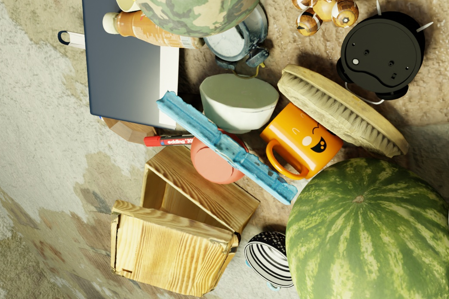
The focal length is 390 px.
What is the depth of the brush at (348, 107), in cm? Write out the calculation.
Opposite edges: (283, 68), (405, 154)
Physical span across the line of sight ≈ 19.8 cm
Span in pixels = sqrt((405 - 283)^2 + (154 - 68)^2) = 149 px
Distance = focal length * physical span / span in pixels = 390 * 19.8 / 149 = 51.8 cm
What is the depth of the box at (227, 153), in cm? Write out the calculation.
Opposite edges: (162, 97), (292, 199)
Physical span across the line of sight ≈ 25.7 cm
Span in pixels = sqrt((292 - 162)^2 + (199 - 97)^2) = 165 px
Distance = focal length * physical span / span in pixels = 390 * 25.7 / 165 = 60.7 cm
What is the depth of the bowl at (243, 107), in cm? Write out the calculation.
Opposite edges: (200, 98), (279, 98)
Physical span across the line of sight ≈ 11.7 cm
Span in pixels = 279 - 200 = 79 px
Distance = focal length * physical span / span in pixels = 390 * 11.7 / 79 = 57.8 cm
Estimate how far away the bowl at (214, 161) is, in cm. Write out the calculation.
Opposite edges: (190, 151), (248, 151)
Physical span across the line of sight ≈ 10.9 cm
Span in pixels = 248 - 190 = 58 px
Distance = focal length * physical span / span in pixels = 390 * 10.9 / 58 = 73.3 cm
